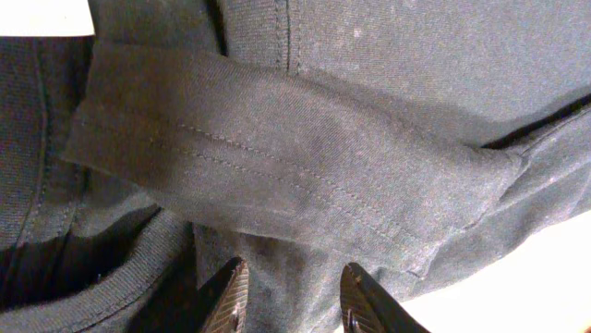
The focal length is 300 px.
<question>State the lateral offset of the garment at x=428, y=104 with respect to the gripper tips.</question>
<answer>Roughly 6.1 centimeters right.</answer>
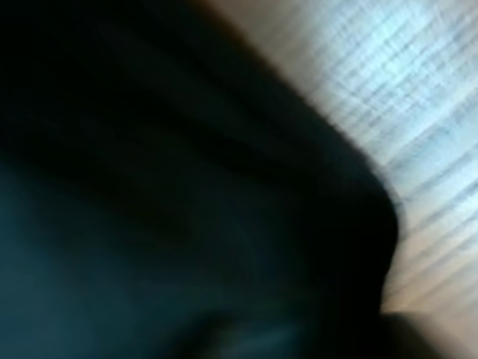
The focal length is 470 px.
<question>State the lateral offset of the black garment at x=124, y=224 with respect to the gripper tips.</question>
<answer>Roughly 3.8 centimeters left.</answer>
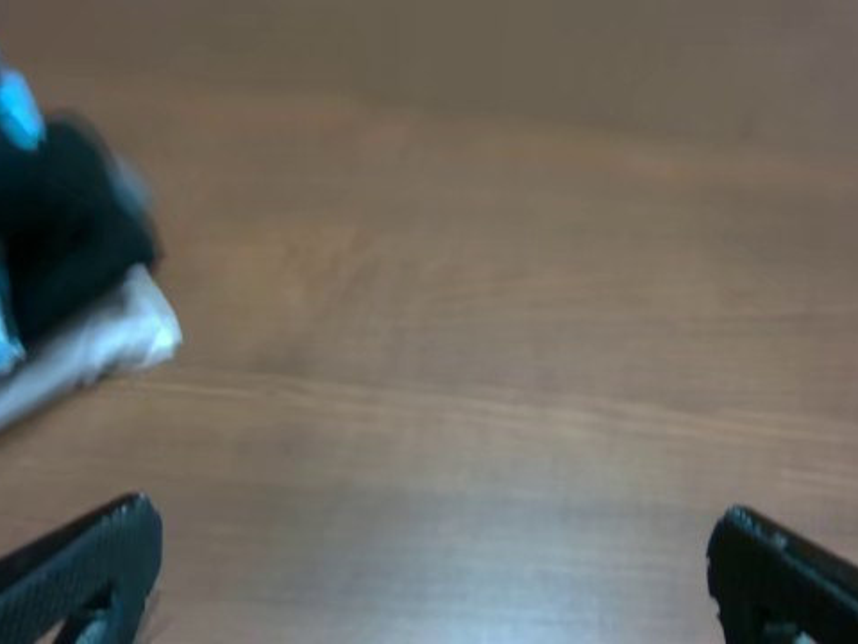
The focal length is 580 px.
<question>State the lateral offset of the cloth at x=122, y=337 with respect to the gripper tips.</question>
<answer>Roughly 18.7 centimeters left.</answer>
